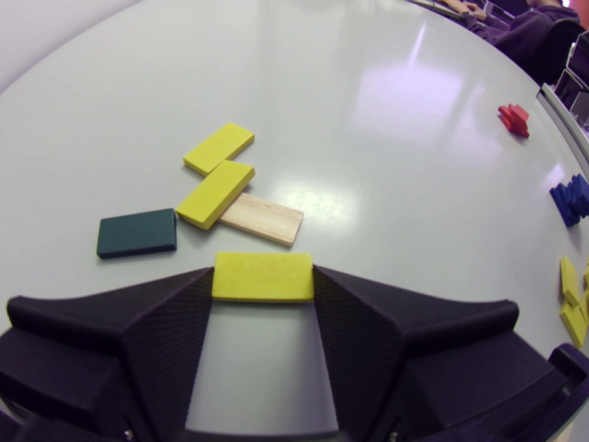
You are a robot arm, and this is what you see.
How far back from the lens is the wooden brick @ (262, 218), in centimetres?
13.3 cm
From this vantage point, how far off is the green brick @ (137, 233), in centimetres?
12.5 cm
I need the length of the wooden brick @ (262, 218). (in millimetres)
35 mm
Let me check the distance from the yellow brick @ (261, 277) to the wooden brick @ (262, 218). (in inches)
1.3 in
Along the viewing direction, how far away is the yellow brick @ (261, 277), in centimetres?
14.2 cm
